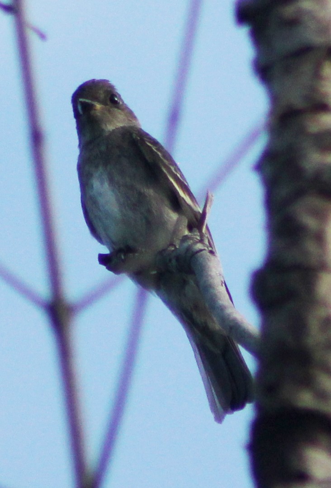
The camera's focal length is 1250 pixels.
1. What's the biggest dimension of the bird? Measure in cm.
13.7
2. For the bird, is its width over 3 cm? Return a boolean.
true
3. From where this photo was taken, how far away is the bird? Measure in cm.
47.6
